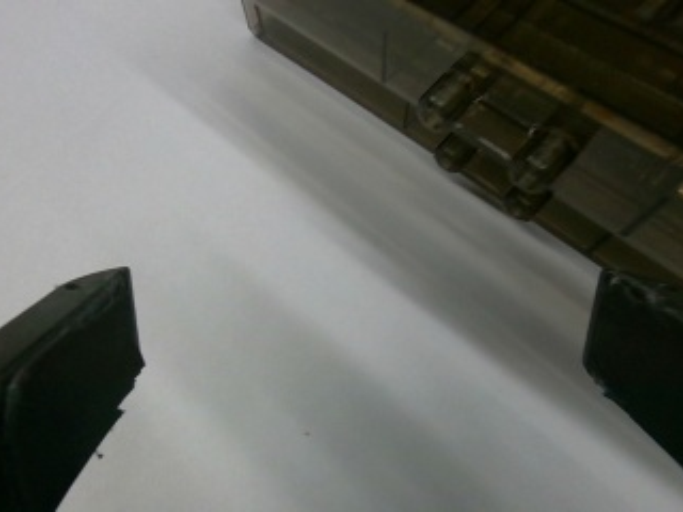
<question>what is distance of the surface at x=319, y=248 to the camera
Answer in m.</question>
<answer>0.153 metres</answer>
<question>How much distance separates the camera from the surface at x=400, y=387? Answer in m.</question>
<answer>0.135 metres</answer>
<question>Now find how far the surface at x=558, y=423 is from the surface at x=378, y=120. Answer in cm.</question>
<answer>11.4 centimetres</answer>
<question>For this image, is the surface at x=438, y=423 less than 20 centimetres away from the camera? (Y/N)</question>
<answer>Y</answer>
